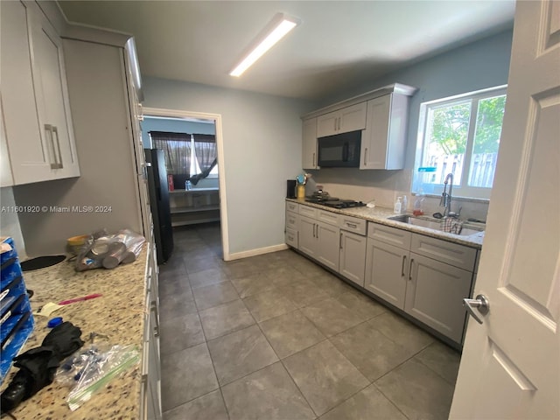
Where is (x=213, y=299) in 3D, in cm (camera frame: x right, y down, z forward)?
(-74, 99, 253)

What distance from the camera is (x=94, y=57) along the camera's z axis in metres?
1.45

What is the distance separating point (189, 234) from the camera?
5.09 meters

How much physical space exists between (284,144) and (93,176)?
263 cm

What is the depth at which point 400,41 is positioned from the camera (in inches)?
79.0

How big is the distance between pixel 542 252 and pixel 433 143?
7.61 ft

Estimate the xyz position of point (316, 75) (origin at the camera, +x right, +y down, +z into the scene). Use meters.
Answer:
(0.44, -1.62, 2.75)

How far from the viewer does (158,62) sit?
2355mm

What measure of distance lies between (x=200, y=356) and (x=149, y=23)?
2.59 metres

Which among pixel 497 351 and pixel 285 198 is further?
pixel 285 198

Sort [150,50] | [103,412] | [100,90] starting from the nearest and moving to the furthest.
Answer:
[103,412] < [100,90] < [150,50]

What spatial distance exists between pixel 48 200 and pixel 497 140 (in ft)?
11.6

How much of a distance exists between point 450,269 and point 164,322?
250 cm

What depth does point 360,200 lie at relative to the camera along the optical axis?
321cm

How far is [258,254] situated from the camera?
375cm

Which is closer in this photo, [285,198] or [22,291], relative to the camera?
[22,291]

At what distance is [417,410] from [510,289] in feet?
3.96

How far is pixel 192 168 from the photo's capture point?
573cm

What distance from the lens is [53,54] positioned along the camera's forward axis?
48.5 inches

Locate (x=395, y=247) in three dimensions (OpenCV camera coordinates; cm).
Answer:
(109, 35, 214)

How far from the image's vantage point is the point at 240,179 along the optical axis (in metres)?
3.41

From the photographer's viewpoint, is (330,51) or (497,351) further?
(330,51)

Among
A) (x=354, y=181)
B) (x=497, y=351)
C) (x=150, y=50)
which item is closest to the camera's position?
(x=497, y=351)
